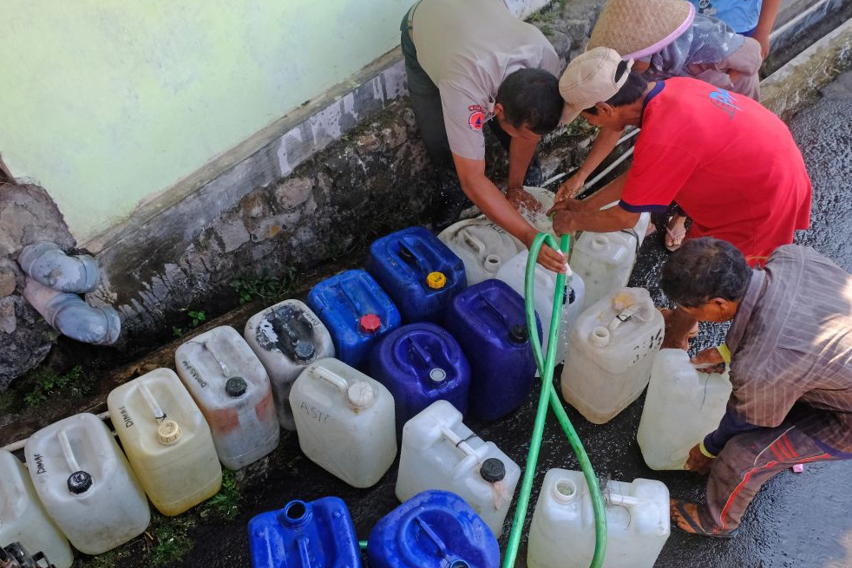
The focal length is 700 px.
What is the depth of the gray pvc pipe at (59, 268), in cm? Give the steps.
Edge pixels: (19, 254), (100, 282)
Physical size ≈ 34.9 cm
Size in pixels = √((100 − 19)² + (282 − 254)²) = 86 px
Distance = focal length × physical size / size in pixels = 700 × 34.9 / 86 = 284.1 cm
